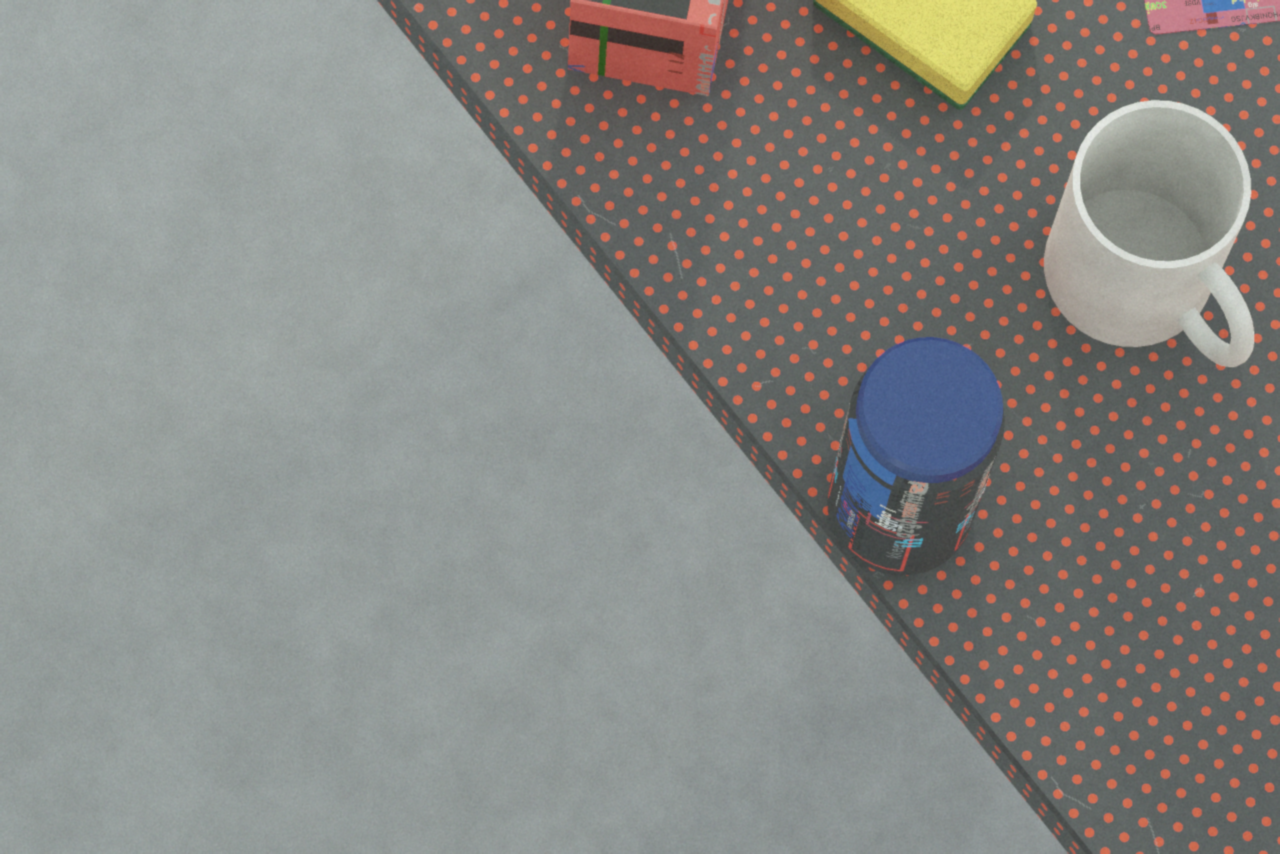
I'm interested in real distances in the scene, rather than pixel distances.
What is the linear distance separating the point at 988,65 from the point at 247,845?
3.440 ft

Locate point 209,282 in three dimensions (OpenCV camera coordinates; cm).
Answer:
(-28.8, -9.7, 299.0)

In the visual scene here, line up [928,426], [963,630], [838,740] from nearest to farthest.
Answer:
[928,426] < [963,630] < [838,740]

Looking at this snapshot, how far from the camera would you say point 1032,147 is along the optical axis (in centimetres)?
202.8

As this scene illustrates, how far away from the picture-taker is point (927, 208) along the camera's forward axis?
6.618 feet

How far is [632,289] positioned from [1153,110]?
0.249 metres

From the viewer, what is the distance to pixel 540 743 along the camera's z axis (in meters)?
2.902

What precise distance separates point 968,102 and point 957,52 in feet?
0.096

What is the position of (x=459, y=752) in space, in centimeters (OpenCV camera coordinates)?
(-11.7, 21.1, 289.8)

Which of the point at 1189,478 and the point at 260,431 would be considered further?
the point at 260,431

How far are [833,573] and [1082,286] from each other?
100.0cm

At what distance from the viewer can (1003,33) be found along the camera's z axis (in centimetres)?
201.5

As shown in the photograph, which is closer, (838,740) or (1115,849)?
(1115,849)

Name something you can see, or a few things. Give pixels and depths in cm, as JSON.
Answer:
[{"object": "mug", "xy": [1154, 212], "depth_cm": 201.6}]

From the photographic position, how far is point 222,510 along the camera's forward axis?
2942 mm

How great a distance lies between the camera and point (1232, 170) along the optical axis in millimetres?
1929

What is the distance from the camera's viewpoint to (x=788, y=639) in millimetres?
2928

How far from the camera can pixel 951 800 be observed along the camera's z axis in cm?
289.9
